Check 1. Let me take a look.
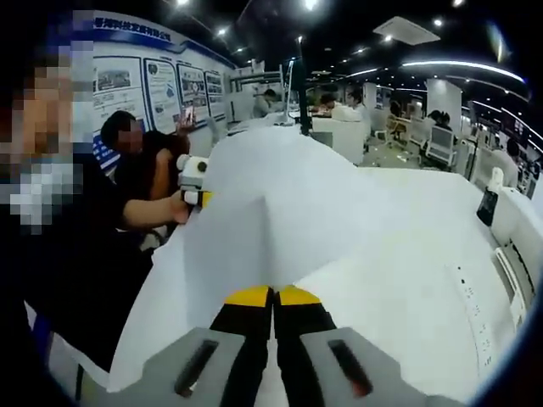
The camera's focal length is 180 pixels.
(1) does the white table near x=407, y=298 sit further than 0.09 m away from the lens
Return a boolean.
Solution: true
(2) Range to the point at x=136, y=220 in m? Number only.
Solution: 0.38
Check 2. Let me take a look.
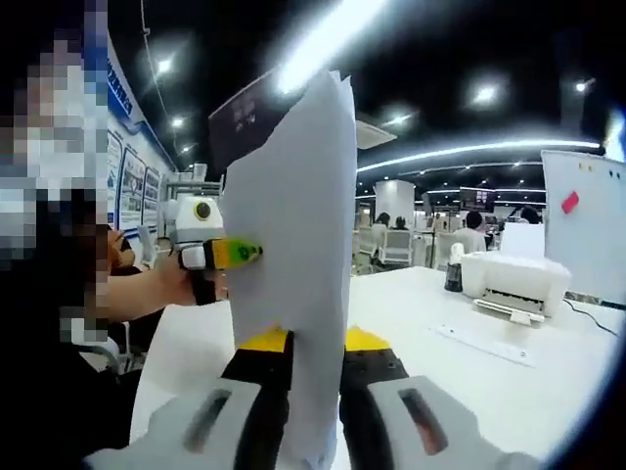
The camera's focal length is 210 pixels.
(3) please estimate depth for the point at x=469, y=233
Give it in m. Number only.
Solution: 1.70
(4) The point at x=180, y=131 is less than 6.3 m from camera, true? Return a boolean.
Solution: true
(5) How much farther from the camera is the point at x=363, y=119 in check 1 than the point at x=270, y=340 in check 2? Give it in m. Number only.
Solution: 1.73
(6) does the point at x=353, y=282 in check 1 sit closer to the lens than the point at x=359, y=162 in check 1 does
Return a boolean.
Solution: true
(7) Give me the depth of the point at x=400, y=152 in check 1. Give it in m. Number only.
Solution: 3.02
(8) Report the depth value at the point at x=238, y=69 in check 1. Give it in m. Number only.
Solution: 3.73
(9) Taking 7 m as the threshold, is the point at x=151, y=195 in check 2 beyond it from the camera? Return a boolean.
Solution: false
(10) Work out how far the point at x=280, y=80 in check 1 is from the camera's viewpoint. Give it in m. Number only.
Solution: 3.82
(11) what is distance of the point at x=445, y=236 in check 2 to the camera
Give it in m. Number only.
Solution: 1.99
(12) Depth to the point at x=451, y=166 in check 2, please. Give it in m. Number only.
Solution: 4.14
